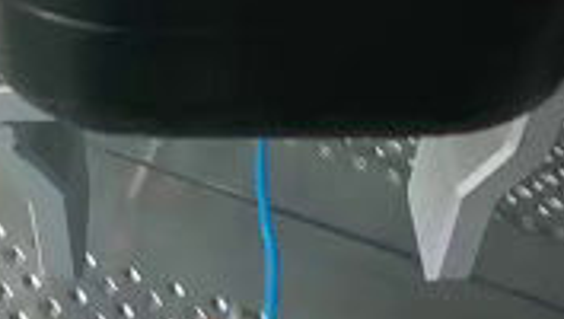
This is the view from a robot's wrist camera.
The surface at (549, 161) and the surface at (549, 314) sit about 12.6 cm from each other.
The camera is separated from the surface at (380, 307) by 45.6 cm.
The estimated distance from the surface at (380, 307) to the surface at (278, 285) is 5.2 cm.
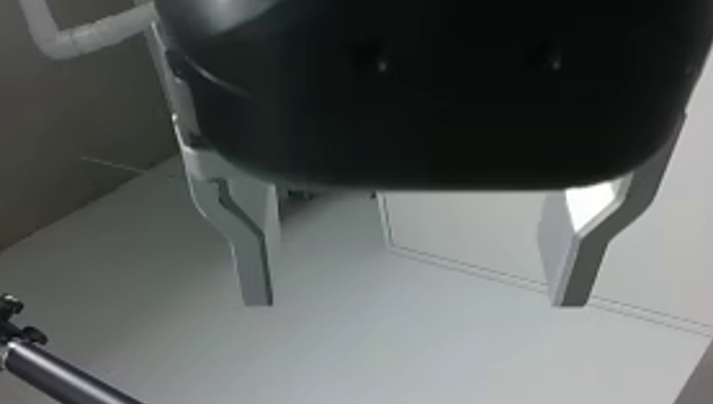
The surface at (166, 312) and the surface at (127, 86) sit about 101.5 cm from each other.
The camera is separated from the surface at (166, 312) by 193.7 cm.
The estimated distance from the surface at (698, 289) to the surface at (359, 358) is 68.8 cm.
